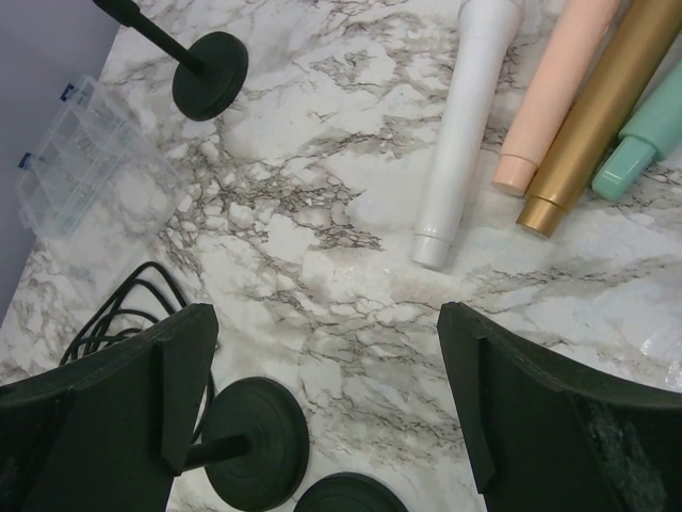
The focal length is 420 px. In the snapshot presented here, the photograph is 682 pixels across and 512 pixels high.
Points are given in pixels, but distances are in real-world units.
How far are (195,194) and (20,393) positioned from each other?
428 millimetres

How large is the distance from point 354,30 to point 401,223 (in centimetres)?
21.3

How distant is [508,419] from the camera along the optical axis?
3.45 inches

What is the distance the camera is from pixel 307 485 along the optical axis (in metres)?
0.34

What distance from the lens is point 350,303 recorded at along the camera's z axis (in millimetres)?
355

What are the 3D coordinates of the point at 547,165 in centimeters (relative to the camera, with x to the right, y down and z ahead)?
(13.6, -6.2, 27.9)

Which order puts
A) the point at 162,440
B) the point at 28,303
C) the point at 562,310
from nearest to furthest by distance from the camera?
1. the point at 162,440
2. the point at 562,310
3. the point at 28,303

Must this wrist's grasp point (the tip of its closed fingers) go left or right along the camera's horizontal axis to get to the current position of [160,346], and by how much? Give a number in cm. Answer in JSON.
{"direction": "left", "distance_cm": 3.9}

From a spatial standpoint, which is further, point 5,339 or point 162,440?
point 5,339

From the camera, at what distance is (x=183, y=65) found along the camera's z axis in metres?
0.47

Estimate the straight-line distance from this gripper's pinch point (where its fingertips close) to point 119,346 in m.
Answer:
0.07

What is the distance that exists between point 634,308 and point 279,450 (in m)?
0.28

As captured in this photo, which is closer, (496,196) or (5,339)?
(496,196)

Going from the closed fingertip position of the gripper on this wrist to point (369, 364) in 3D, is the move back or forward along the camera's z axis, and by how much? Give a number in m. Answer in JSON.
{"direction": "forward", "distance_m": 0.187}

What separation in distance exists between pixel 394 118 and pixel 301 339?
21.3 cm

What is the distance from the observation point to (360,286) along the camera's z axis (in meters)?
0.35

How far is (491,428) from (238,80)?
47.1 centimetres

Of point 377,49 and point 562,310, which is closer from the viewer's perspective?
point 562,310

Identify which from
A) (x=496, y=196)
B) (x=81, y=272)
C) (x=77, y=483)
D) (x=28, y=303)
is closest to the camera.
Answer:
(x=77, y=483)

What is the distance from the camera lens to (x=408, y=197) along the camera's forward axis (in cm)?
35.0

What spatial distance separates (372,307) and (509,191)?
138 mm

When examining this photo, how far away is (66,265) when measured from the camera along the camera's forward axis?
1.866 feet

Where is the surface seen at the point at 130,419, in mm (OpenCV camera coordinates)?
(-46, 35, 89)

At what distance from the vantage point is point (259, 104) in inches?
17.99

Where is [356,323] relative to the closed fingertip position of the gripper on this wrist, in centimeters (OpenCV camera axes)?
(1.7, 3.5, 19.9)

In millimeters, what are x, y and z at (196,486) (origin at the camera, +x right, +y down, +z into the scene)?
(-139, 216, 391)

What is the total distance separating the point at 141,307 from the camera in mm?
477
